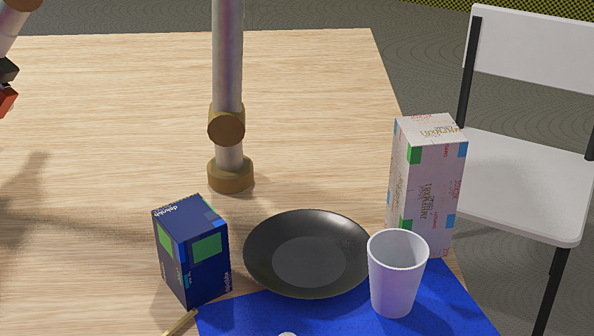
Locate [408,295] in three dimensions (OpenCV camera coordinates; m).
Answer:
(0.134, 0.154, 0.783)

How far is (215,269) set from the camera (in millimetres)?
809

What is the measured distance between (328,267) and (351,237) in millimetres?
62

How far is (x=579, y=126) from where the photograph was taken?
2.89m

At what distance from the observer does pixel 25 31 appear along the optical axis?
376.2cm

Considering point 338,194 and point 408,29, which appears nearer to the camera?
point 338,194

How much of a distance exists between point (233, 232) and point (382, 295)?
0.26 m

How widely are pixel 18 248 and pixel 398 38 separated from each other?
304.6 cm

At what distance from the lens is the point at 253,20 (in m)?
3.89

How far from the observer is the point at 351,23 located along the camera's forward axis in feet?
12.64

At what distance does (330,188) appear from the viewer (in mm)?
1031

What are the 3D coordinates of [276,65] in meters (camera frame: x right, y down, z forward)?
(-0.044, -0.220, 1.392)

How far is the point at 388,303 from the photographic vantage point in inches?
31.13

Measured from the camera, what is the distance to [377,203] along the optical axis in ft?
3.28

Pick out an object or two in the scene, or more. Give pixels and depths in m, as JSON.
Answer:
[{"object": "box", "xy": [426, 178], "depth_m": 0.814}, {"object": "plate", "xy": [307, 253], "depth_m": 0.900}]

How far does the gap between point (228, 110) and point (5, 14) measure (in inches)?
12.72

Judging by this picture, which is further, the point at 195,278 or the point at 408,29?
the point at 408,29

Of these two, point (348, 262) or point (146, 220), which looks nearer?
point (348, 262)
